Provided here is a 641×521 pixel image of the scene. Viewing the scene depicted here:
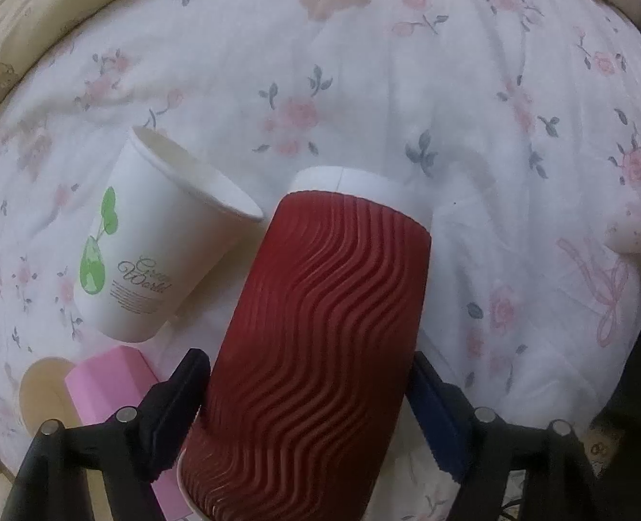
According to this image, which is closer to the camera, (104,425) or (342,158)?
(104,425)

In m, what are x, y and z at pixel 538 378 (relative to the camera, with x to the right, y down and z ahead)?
(0.119, 0.061, 0.118)

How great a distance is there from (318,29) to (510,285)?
0.545ft

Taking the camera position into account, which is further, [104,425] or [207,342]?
[207,342]

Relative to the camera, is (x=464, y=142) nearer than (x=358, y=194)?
No

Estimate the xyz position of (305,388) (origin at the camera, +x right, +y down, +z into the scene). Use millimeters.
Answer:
(-4, 34, 74)

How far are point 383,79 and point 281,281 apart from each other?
115 mm

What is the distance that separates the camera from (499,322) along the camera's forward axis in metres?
0.12

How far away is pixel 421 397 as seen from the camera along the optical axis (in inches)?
3.55

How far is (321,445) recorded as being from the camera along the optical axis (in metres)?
0.07

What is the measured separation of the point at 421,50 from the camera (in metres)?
0.12

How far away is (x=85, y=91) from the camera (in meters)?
0.14

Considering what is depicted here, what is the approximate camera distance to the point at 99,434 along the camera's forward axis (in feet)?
0.18

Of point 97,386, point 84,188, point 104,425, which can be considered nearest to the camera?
point 104,425

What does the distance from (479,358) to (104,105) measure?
0.28 meters

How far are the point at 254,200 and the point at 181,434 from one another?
110 millimetres

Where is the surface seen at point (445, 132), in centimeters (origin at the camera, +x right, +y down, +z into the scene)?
(6.1, -6.3, 12.6)

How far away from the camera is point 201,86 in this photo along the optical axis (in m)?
0.14

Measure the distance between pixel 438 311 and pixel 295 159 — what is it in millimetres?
100

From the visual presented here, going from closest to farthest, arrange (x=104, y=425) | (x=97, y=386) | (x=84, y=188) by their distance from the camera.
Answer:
(x=104, y=425) < (x=97, y=386) < (x=84, y=188)

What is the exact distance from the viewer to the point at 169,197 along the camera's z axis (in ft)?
0.28

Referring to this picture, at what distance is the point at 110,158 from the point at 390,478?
0.856ft

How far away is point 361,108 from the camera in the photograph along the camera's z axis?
5.18 inches
